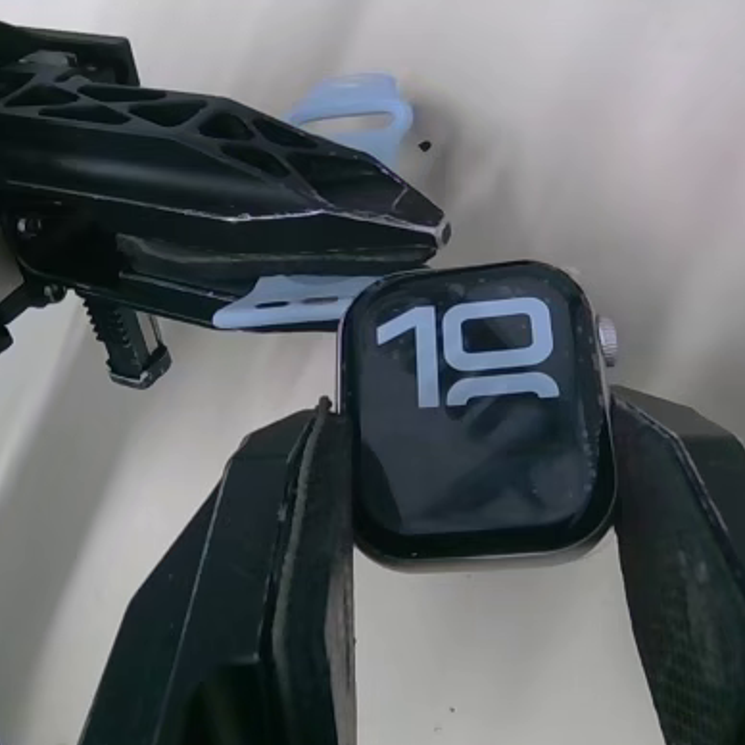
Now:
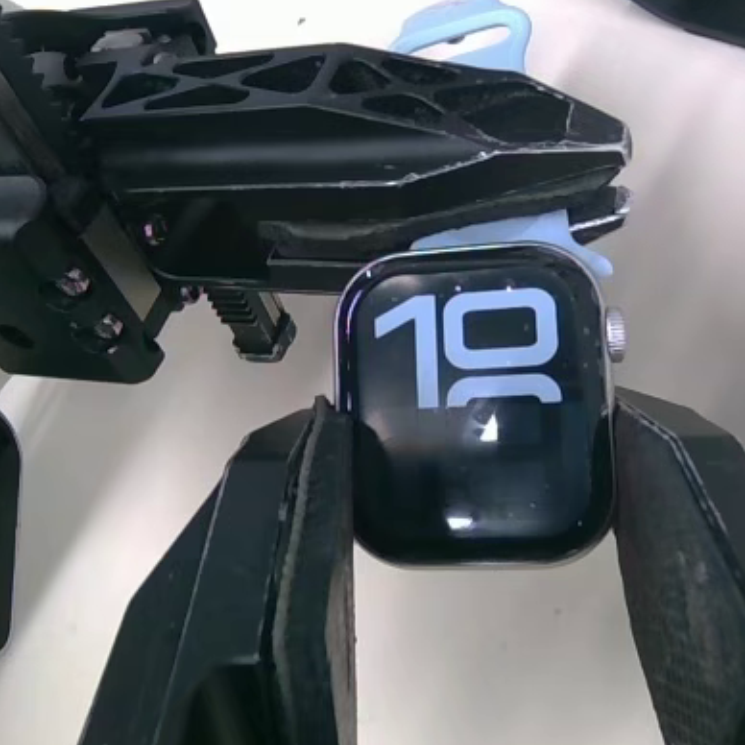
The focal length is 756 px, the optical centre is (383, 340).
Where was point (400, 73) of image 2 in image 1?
moved
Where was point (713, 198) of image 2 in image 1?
[645, 104]
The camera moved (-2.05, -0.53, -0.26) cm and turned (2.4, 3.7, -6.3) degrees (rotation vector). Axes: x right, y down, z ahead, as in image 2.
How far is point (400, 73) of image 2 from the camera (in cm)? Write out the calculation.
Same point in image 1: it moved, so can't triangulate
Estimated depth ≈ 10.1 cm
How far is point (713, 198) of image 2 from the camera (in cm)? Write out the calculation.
Same point in image 1: (645, 104)
Lens distortion: small
Without the rotation = (645, 104) rotated by (-2.4, -3.7, 6.3) degrees = (611, 169)
Parallax in x = 611 − 713 = -102 px
Pixels from centre = 611 − 383 = 228 px
Depth = (focal length × move right − pixels from centre × move ahead) ÷ parallax = (756 × (-2.05) − 228 × (-0.26)) ÷ (-102) = (-1549.8 − (-59.28)) ÷ (-102) = -1490.52 ÷ (-102) = 14.6 cm
